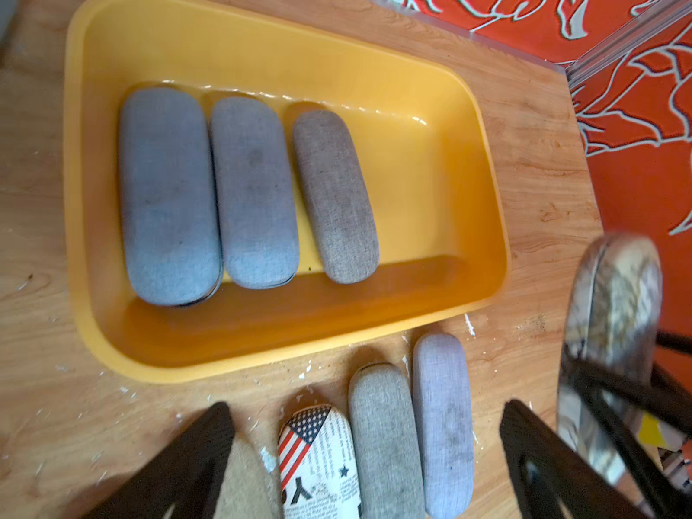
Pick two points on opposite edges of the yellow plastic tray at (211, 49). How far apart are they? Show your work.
Actual span ≈ 35.6 cm
Edge pixels: (64, 191), (496, 187)
Span in the image = √((496 - 64)² + (191 - 187)²) = 432 px
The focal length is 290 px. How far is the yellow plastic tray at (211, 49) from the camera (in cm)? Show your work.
Depth = focal length × actual span / span in the image = 290 × 35.6 / 432 = 23.9 cm
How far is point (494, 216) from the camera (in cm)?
32.4
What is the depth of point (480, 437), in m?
0.34
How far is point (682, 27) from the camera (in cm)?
49.8
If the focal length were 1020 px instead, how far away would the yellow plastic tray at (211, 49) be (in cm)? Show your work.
Depth = focal length × actual span / span in the image = 1020 × 35.6 / 432 = 84.1 cm
